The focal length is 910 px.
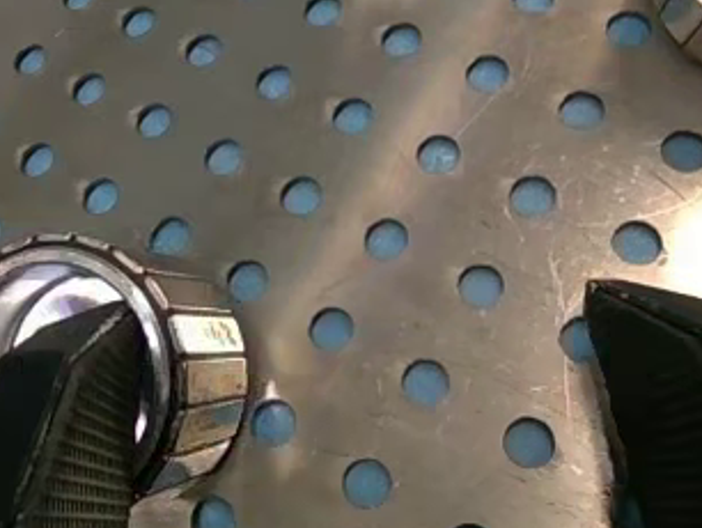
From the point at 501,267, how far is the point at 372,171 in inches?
0.97

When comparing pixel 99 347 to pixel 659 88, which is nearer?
pixel 99 347

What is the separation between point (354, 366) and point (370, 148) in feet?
0.111

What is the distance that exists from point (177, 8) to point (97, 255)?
66 millimetres

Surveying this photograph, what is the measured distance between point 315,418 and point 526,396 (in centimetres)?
2.8

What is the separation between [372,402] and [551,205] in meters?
0.037

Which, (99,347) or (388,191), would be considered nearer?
(99,347)

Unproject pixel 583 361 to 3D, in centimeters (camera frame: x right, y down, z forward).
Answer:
(3.0, 1.3, 12.1)

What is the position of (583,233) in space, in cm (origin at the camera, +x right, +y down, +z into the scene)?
(3.2, -0.4, 12.6)

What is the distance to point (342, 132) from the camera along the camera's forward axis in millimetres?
140

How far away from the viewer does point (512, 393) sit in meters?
0.121

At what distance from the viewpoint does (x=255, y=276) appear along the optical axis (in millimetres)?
135

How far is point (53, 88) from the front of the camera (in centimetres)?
15.7

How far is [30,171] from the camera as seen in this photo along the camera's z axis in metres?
0.154

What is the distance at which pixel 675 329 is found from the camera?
3.68 inches

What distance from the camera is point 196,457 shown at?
0.382ft

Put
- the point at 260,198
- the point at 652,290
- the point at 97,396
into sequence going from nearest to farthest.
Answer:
the point at 97,396, the point at 652,290, the point at 260,198

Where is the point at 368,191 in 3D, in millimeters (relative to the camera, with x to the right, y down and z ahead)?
(2, -11, 136)

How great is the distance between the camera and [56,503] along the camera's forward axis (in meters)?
0.072

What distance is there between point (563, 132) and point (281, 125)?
0.043m

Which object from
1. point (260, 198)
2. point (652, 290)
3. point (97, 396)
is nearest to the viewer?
point (97, 396)

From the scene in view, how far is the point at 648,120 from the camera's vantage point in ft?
0.425

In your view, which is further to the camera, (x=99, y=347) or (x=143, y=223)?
(x=143, y=223)
